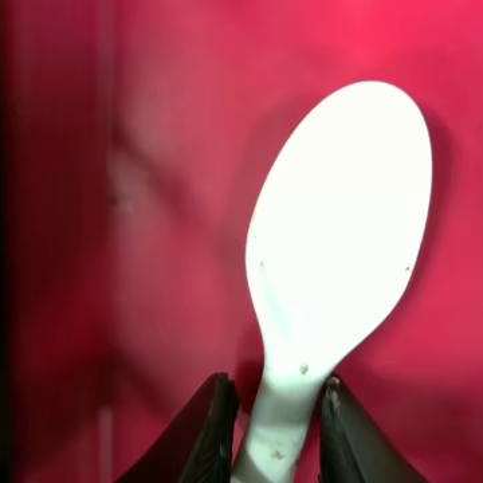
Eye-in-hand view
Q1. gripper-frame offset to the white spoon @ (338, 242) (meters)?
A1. Right 0.013 m, then up 0.034 m, then forward 0.008 m

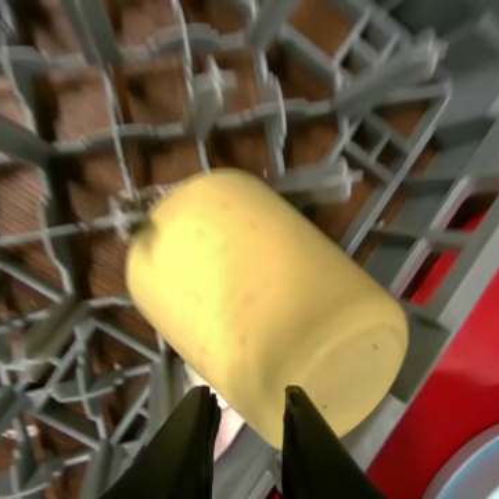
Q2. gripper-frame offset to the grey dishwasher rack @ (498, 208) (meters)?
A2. Right 0.090 m, then up 0.015 m, then forward 0.082 m

